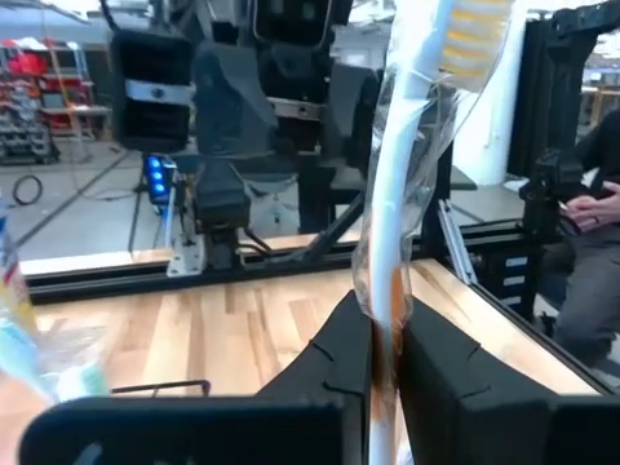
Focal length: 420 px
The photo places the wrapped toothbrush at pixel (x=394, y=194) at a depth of 3.3 inches.
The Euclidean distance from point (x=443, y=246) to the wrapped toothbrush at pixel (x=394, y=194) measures 26.5 inches.
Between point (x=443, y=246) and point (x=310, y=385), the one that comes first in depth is point (x=310, y=385).
